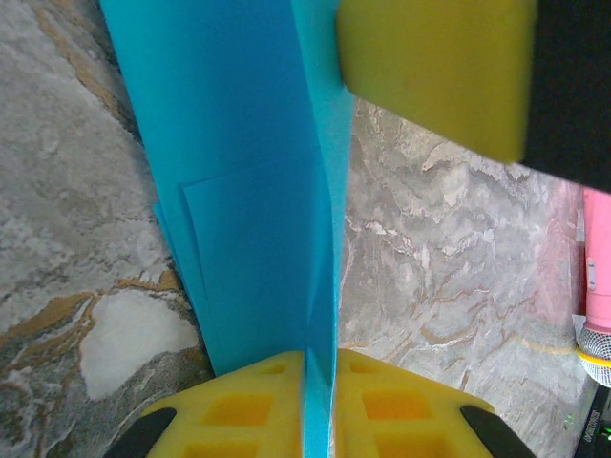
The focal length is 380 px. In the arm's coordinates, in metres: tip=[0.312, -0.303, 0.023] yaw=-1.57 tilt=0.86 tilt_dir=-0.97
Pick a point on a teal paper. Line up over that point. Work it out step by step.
Teal paper: pixel (242, 104)
Going straight down, the gripper lands at: (294, 362)
Gap right in the picture ≈ -0.021 m
Gap up in the picture ≈ 0.061 m
Picture right, in the arm's axes = (cos(yaw), sin(yaw)) = (cos(-1.57), sin(-1.57)) = (0.001, -1.000)
Picture up, in the arm's axes = (-sin(yaw), cos(yaw)) = (1.000, 0.001)
Move = gap right × picture right + gap up × picture up = -0.021 × (0.001, -1.000) + 0.061 × (1.000, 0.001) = (0.061, 0.021) m
Target = tip + move = (0.312, -0.303) + (0.061, 0.021) = (0.373, -0.282) m
Length of the move = √(0.061² + 0.021²) = 0.065 m
Lined up before the move (within 0.02 m)? 0.065 ≥ 0.02, so no
